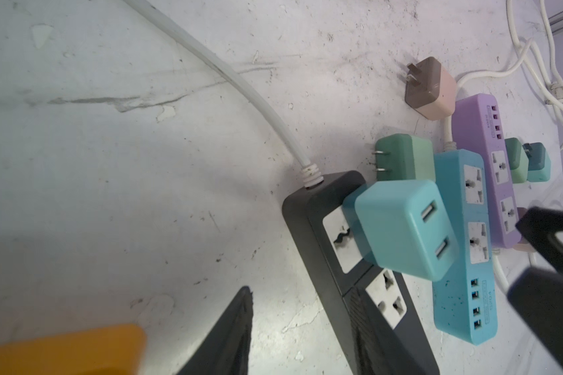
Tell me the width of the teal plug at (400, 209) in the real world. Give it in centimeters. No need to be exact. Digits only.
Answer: 4
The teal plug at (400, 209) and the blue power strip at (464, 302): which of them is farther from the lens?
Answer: blue power strip
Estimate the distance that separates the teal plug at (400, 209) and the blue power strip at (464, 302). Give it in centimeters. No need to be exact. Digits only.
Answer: 16
